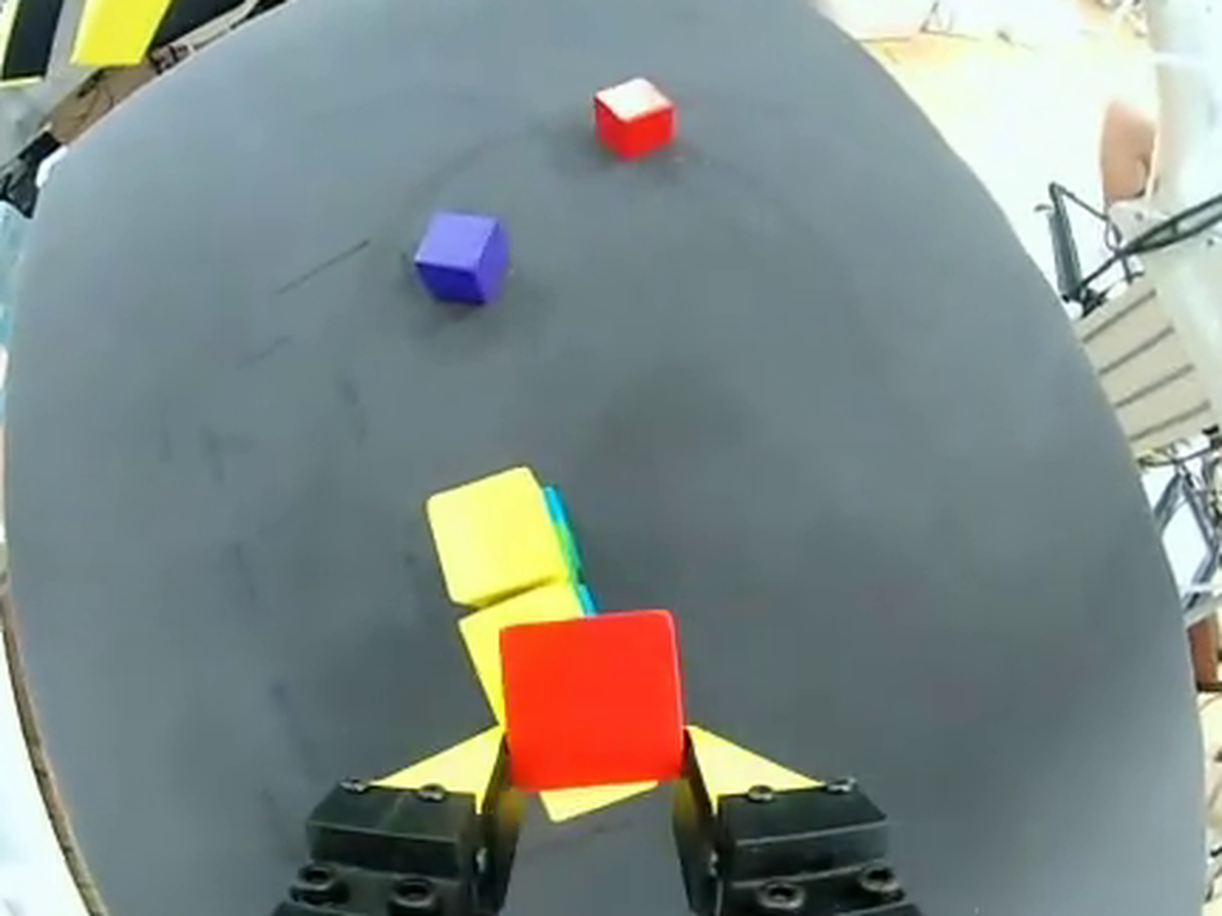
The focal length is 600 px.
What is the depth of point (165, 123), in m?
0.324
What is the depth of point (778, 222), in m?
0.270
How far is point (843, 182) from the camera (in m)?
0.274
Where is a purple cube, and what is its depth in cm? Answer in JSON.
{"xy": [463, 256], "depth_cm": 23.8}
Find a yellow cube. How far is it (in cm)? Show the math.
Pixel: (494, 531)
Opposite edges: (481, 480), (513, 595)
Size in pixels = √((513 − 481)² + (595 − 480)²) = 119 px
Physical size ≈ 3.2 cm
Depth = focal length × physical size ÷ size in pixels = 600 × 3.2 ÷ 119 = 16.1 cm
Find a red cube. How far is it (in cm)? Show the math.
Pixel: (588, 682)
Opposite edges: (507, 708), (679, 693)
Size in pixels = √((679 − 507)² + (708 − 693)²) = 173 px
Physical size ≈ 3.2 cm
Depth = focal length × physical size ÷ size in pixels = 600 × 3.2 ÷ 173 = 11.1 cm
